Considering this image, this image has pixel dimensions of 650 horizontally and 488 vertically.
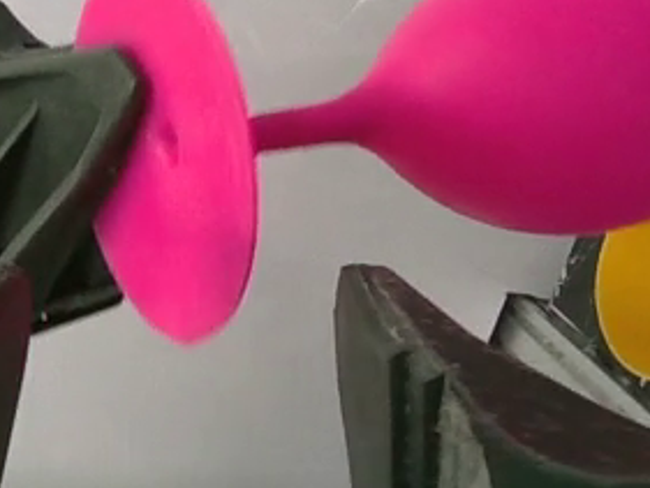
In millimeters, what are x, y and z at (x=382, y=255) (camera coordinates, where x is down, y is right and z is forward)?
(8, 43, 713)

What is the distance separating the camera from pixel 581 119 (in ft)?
0.604

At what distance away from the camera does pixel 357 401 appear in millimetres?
131

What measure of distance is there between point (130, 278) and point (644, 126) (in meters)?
0.109

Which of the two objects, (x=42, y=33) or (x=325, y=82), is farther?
(x=325, y=82)

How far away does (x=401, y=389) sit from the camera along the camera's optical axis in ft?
0.336

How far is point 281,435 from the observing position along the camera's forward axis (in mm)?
750

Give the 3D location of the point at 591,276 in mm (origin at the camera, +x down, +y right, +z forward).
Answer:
(22, 189, 677)

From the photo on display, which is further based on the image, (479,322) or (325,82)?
(479,322)

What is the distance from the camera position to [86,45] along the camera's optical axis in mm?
188

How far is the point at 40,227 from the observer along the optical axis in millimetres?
191

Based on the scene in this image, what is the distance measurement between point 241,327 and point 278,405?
7.8cm

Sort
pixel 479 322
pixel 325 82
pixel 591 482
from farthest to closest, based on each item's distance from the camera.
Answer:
pixel 479 322 → pixel 325 82 → pixel 591 482

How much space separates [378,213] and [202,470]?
254mm

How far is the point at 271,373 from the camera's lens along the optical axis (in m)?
0.728

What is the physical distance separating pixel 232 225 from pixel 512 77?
6.6 cm

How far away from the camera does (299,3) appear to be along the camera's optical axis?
2.057ft

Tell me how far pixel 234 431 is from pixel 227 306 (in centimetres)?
59.4

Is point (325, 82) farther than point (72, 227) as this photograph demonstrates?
Yes

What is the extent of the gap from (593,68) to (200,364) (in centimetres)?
56.4

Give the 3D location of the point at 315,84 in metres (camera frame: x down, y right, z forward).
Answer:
(-0.115, -0.007, 0.651)

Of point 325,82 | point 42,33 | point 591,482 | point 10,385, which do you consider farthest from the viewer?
point 325,82

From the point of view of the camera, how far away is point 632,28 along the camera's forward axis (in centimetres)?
18.3
